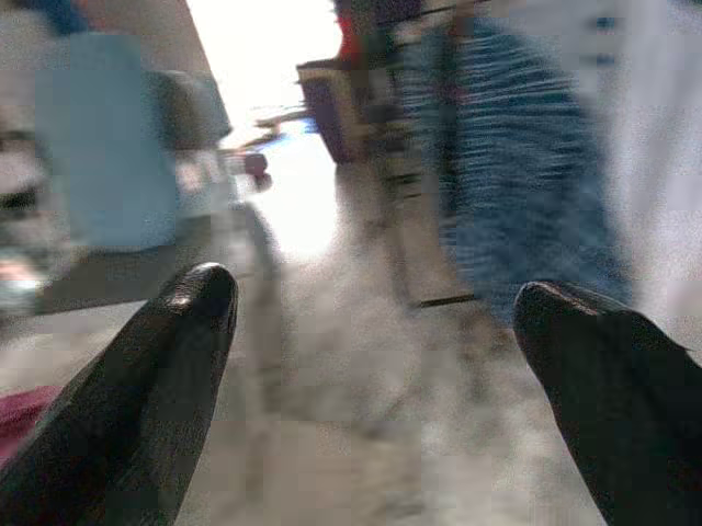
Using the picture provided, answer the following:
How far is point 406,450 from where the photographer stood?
898mm

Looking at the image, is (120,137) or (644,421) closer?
(644,421)

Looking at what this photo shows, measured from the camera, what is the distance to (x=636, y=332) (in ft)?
0.233

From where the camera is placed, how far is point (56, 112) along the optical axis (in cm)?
87.4

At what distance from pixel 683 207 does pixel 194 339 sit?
0.556 meters

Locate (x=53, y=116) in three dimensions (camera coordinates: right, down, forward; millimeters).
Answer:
(-600, -290, 877)

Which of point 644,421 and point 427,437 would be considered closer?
point 644,421

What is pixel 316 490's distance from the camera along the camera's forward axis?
868 mm

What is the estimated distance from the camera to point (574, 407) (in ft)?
0.260

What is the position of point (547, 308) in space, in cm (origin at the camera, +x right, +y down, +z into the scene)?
(4.0, 1.0, 9.0)

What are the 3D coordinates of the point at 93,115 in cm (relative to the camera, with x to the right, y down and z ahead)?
(-51.8, -29.2, 87.6)

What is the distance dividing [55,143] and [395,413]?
0.912m

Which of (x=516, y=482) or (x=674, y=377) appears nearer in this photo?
(x=674, y=377)

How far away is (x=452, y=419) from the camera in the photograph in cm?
93.3

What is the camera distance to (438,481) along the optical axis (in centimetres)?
83.8

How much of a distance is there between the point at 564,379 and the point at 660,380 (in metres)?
0.021

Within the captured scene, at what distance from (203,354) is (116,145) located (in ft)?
3.175

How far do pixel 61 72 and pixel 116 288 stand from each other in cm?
43.1

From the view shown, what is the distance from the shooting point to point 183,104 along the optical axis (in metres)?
0.898

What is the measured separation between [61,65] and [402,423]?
0.990m

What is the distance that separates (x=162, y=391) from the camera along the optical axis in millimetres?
64
